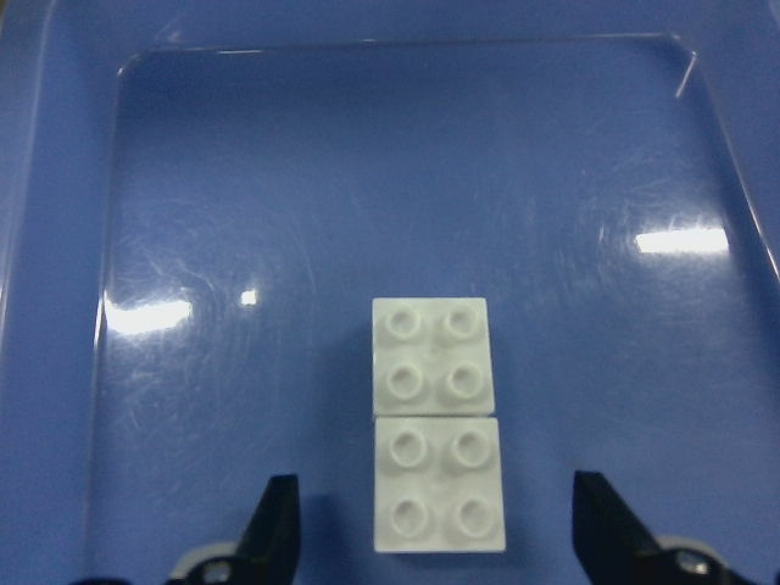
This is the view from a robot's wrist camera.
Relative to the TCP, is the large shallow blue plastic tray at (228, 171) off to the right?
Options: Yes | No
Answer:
No
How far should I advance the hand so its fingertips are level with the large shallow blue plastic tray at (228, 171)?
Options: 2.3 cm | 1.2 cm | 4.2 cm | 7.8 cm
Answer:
4.2 cm
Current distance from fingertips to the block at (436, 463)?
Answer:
2.0 cm
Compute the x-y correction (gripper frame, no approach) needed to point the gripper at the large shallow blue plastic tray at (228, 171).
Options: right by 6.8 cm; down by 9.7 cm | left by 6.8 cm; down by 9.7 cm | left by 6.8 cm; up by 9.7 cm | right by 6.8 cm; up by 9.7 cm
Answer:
left by 6.8 cm; up by 9.7 cm
